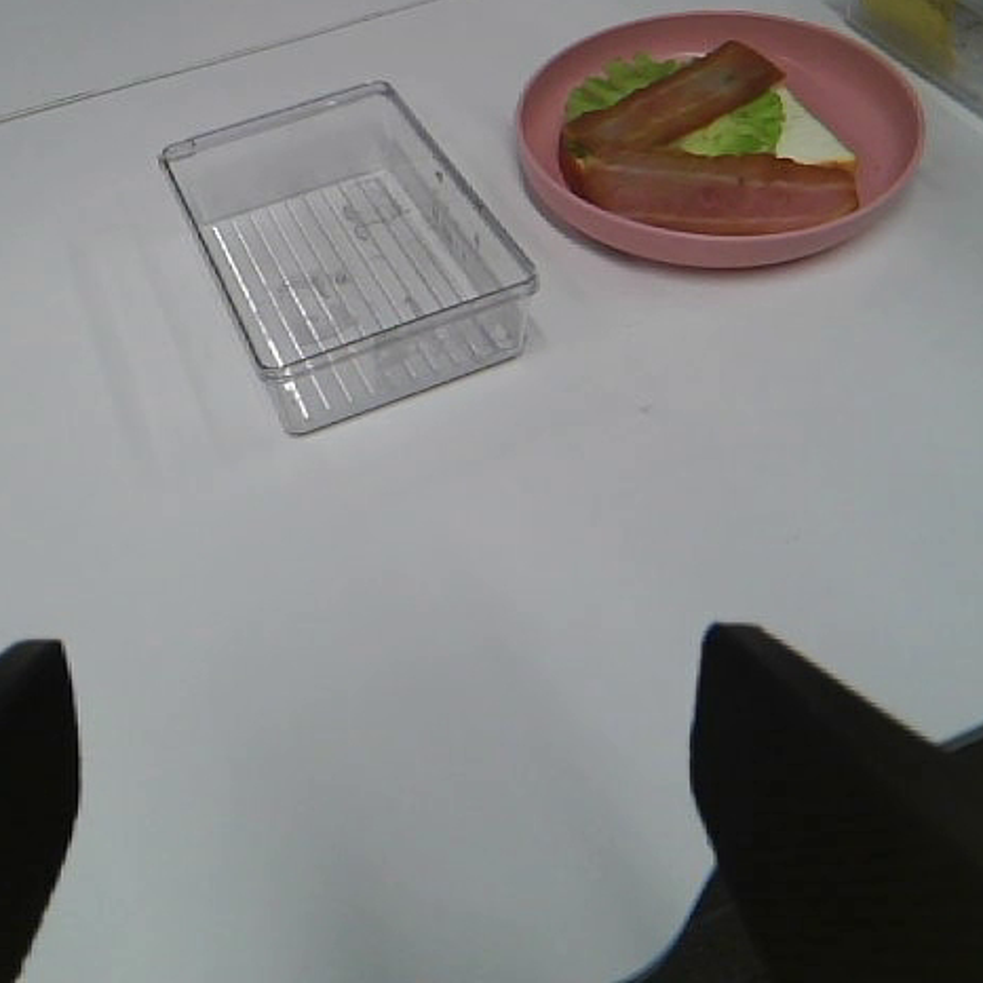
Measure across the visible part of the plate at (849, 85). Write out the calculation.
True size ≈ 20.3 cm
Edges: (519, 139), (922, 139)
Apparent size = 922 - 519 = 403 px
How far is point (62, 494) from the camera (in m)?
0.467
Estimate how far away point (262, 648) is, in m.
0.406
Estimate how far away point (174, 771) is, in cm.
37.7
